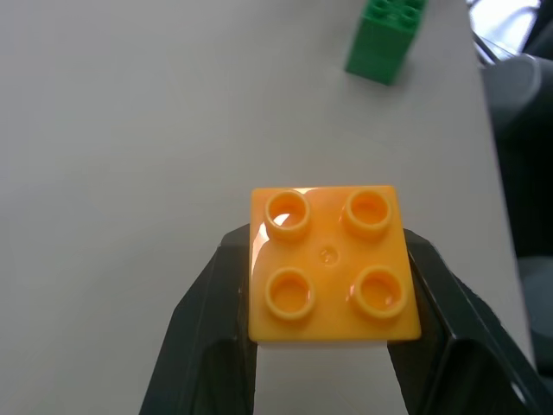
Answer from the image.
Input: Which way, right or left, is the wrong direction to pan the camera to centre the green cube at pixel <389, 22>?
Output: left
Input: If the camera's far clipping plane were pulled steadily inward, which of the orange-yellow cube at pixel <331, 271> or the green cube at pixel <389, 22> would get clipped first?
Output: the green cube
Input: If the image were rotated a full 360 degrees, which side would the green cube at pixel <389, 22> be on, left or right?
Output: right
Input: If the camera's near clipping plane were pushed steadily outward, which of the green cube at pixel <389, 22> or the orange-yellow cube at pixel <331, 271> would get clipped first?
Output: the orange-yellow cube
